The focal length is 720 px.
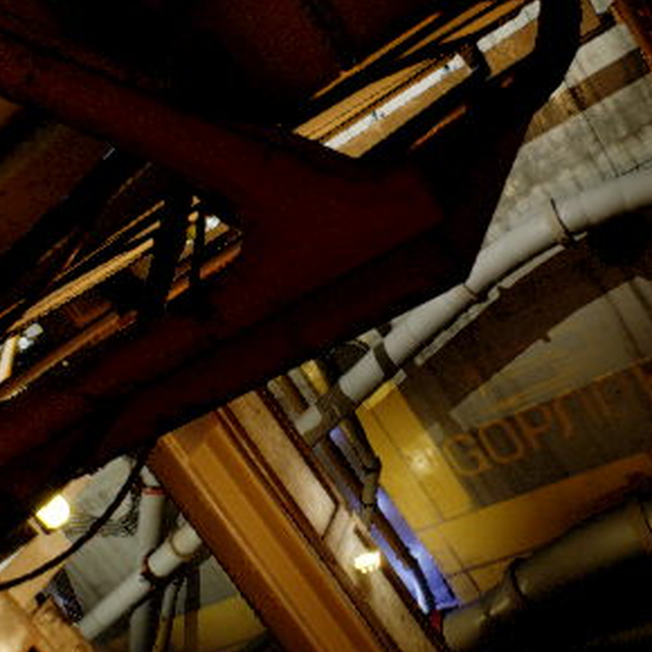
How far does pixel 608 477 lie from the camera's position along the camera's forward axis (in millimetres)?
11480

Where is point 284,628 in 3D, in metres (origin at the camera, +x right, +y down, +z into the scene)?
(-0.25, 1.89, 4.75)

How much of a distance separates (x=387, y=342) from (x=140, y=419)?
9162 mm

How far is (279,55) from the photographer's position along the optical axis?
42.9 inches

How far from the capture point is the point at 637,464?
11.2m

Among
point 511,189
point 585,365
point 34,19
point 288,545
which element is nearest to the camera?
point 34,19

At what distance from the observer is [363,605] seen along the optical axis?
17.4 feet

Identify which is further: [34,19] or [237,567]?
[237,567]

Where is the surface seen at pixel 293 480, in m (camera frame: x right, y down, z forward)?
(-0.22, 1.10, 5.35)

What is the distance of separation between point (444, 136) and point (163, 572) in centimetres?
1361

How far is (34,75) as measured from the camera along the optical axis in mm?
1062

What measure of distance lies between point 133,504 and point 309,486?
10.6 meters

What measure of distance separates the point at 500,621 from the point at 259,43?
39.9ft

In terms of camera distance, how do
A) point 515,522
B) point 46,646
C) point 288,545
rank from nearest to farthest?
point 46,646, point 288,545, point 515,522

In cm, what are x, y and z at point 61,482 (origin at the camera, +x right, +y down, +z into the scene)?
(-51, 30, 146)

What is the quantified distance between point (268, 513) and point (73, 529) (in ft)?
40.7

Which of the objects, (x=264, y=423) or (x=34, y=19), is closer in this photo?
(x=34, y=19)

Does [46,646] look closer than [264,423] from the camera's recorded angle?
Yes

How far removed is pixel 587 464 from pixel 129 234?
1106 cm

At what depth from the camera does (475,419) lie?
11.8 metres

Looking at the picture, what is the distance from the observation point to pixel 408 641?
5650mm

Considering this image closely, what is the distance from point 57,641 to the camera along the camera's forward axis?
429 cm

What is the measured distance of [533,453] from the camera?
11719 millimetres
